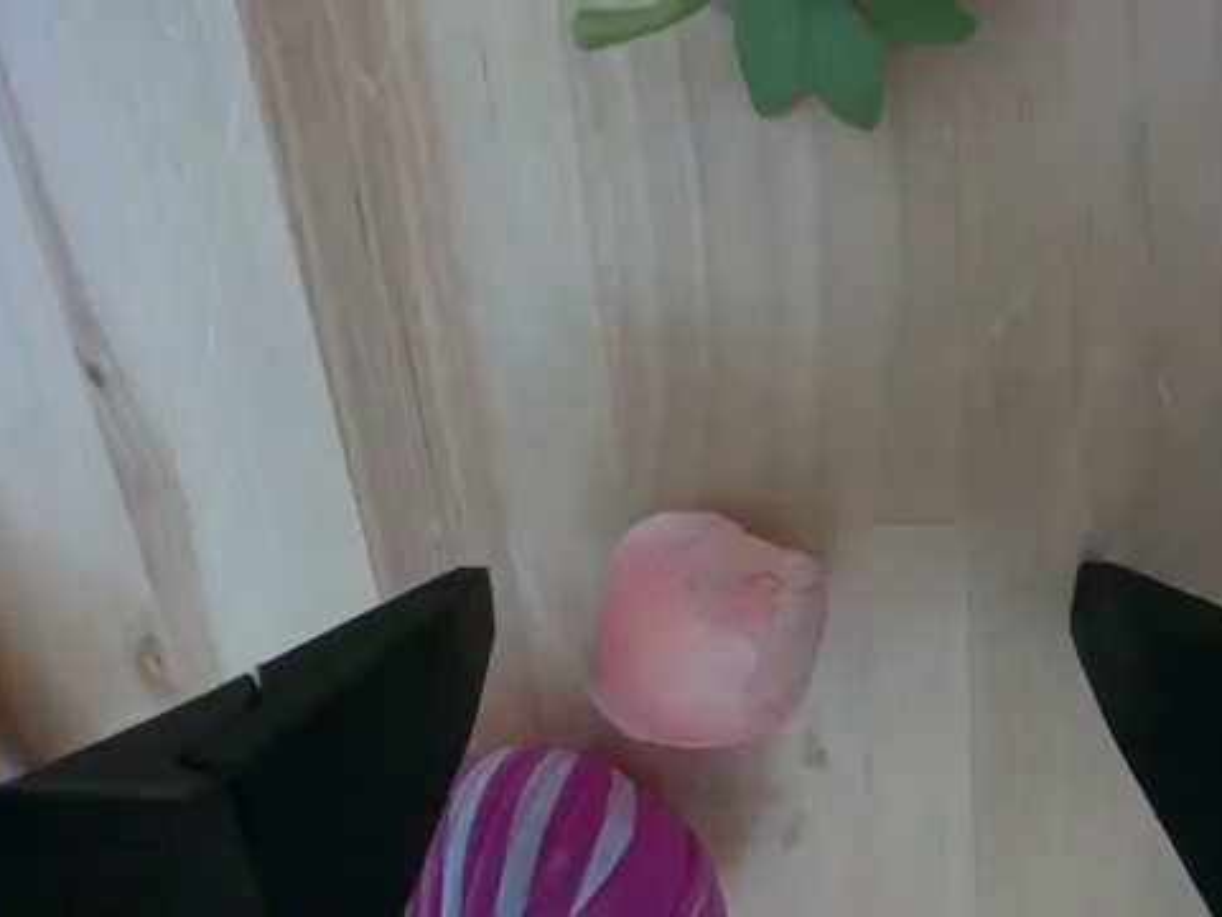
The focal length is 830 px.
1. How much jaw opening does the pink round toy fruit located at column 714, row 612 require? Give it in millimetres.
Approximately 28 mm
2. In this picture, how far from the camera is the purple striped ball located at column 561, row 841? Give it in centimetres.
Approximately 10.7 cm
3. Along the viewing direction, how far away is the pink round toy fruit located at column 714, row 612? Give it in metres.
Approximately 0.102 m
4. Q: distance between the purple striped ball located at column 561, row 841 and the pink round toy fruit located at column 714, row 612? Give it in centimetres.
Approximately 3.7 cm
